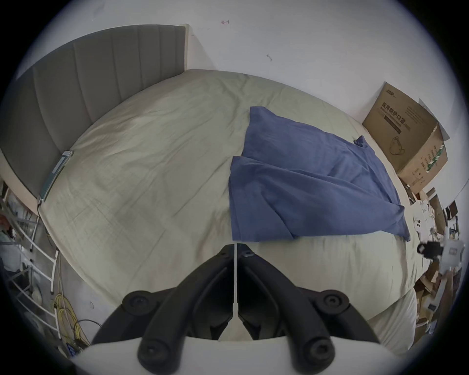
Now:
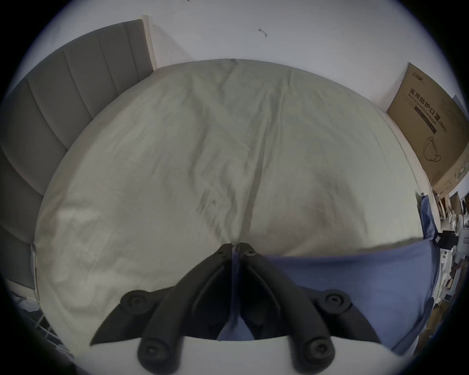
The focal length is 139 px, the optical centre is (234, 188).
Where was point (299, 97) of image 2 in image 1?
[283, 100]
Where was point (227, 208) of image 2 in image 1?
[249, 120]
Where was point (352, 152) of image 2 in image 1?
[307, 122]
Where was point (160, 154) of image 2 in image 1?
[219, 105]
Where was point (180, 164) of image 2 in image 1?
[229, 109]
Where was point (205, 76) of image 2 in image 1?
[230, 82]
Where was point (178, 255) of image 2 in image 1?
[232, 127]
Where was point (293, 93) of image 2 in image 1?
[280, 98]
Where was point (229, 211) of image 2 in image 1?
[250, 121]
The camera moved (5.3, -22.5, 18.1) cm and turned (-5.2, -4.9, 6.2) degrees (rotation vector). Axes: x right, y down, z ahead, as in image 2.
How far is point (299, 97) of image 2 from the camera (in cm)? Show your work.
In image 1: (283, 100)
Lens distortion: too large to triangulate
Depth ≈ 25.3 cm
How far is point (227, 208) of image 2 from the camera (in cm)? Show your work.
In image 1: (249, 120)
Lens distortion: too large to triangulate
Depth ≈ 12.7 cm
